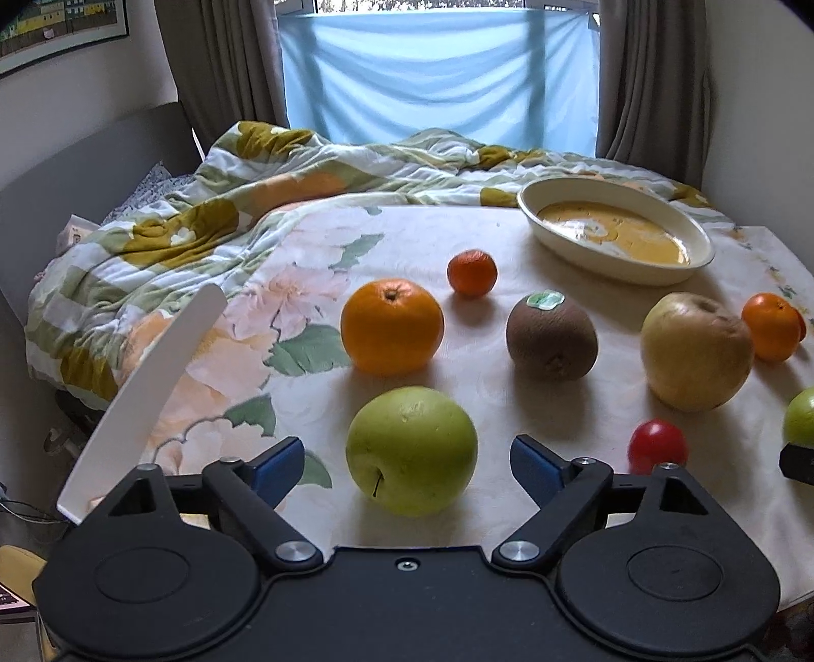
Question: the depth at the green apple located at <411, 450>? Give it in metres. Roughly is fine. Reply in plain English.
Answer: From the lens, the green apple located at <411, 450> is about 0.13 m away.

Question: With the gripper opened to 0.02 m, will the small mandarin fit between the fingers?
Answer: No

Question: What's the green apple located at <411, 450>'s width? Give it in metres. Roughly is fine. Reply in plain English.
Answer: The real width of the green apple located at <411, 450> is roughly 0.05 m.

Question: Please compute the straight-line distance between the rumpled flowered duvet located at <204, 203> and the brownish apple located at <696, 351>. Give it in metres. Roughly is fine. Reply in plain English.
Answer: The rumpled flowered duvet and the brownish apple located at <696, 351> sit about 1.02 m from each other.

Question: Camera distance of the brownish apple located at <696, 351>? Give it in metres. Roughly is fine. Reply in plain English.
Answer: The range from the camera to the brownish apple located at <696, 351> is 0.15 m.

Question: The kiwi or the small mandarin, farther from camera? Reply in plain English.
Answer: In this photo, of the kiwi and the small mandarin, the more distant one is the small mandarin.

